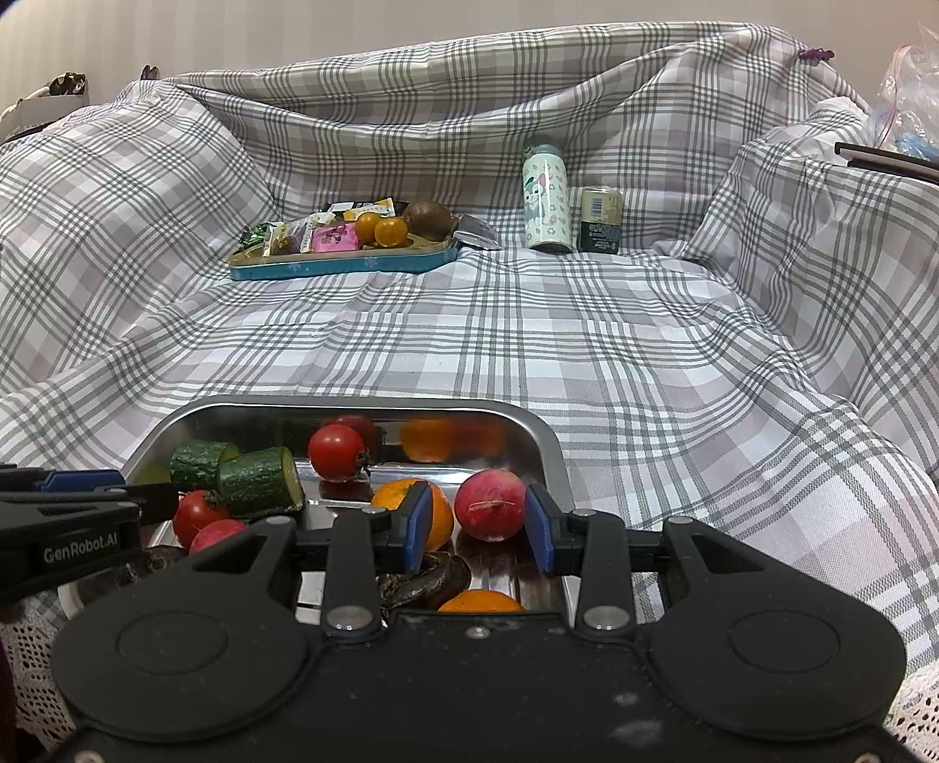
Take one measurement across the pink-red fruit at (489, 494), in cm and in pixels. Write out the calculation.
Actual size ≈ 3.5 cm
Edges: (487, 541), (491, 468)
Size in pixels = √((491 − 487)² + (541 − 468)²) = 73 px
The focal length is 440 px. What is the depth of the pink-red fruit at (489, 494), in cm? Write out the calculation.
Depth = focal length × actual size ÷ size in pixels = 440 × 3.5 ÷ 73 = 21.1 cm
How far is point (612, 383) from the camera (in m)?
0.297
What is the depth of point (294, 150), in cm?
59.2
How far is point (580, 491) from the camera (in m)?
0.226
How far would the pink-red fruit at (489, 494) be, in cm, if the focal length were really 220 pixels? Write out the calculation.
Depth = focal length × actual size ÷ size in pixels = 220 × 3.5 ÷ 73 = 10.5 cm
